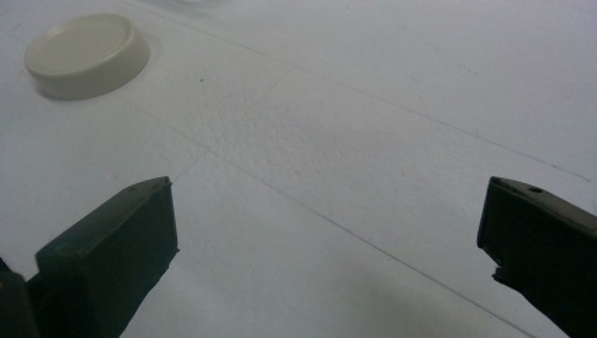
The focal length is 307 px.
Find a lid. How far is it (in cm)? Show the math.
Location: (88, 55)
Edge pixels: (37, 81), (138, 31)
Size in pixels = √((138 - 37)² + (81 - 31)²) = 113 px
True size ≈ 7.7 cm
Distance from the camera = focal length × true size / size in pixels = 307 × 7.7 / 113 = 20.9 cm
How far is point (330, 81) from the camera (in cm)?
21.6
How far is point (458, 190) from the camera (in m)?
0.160
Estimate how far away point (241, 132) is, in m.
0.194
